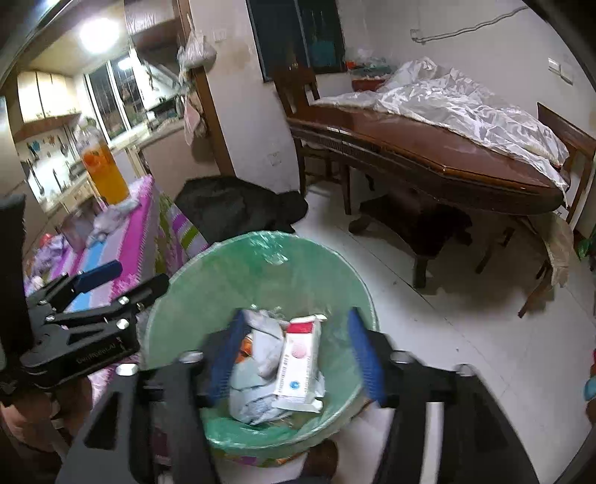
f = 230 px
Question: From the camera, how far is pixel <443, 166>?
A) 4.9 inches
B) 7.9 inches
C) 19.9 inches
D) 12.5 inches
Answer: D)

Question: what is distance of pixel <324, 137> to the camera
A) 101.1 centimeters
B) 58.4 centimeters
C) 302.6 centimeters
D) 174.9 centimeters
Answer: B)

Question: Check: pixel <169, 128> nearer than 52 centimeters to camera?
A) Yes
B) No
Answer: B)

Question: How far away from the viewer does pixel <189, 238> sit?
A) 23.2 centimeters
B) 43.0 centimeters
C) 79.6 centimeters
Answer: C)

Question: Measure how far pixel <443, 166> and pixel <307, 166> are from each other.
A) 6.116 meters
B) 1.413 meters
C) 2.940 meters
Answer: B)

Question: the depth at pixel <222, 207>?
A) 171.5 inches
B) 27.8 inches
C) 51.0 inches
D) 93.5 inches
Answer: C)

